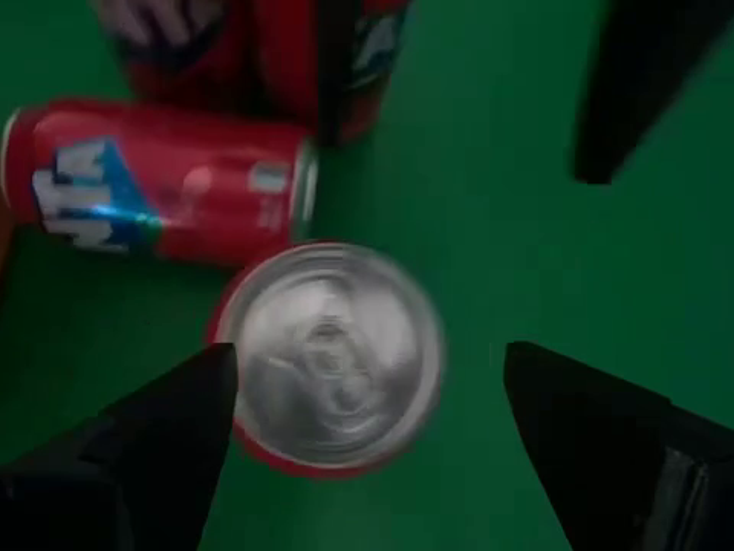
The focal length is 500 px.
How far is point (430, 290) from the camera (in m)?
0.252
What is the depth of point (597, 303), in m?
0.256
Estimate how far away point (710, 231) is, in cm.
26.9
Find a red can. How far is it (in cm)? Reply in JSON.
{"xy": [329, 39], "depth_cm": 9.6}
